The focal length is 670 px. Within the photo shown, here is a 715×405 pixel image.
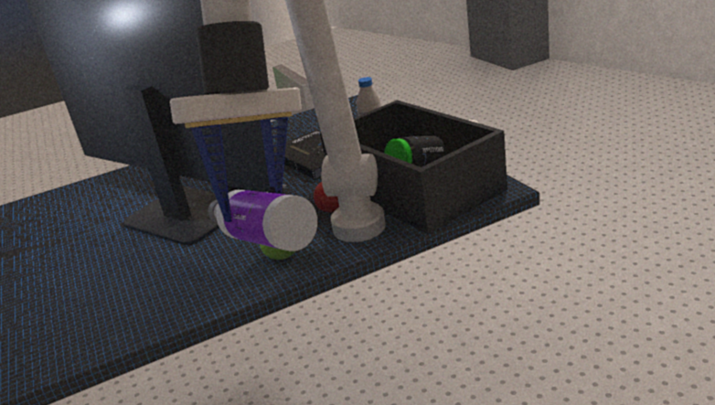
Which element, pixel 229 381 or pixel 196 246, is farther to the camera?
pixel 229 381

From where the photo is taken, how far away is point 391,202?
1.217 metres

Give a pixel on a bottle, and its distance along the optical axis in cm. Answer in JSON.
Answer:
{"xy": [268, 218], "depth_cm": 71.3}

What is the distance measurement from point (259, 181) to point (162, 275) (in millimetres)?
236

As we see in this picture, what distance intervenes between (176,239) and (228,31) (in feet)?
2.053

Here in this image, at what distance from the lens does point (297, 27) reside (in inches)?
38.24

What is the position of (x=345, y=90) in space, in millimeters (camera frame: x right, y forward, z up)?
(-19, 1053, 174)

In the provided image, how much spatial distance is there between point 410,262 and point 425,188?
1.437m

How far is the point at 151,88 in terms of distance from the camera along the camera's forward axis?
121.9 cm

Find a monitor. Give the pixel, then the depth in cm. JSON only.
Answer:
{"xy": [132, 89], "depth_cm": 122.2}

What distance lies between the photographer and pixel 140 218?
136.9 cm

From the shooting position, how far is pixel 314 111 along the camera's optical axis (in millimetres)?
1799

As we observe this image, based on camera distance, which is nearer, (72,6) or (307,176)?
(72,6)

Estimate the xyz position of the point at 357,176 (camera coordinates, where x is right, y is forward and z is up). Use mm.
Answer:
(1, 1119, 43)

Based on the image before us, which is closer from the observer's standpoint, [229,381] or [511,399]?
[511,399]

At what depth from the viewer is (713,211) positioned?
252.4cm

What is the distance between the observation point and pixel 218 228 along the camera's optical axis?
1.296m

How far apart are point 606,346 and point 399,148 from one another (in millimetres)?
1133

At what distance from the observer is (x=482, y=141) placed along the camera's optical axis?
46.25 inches
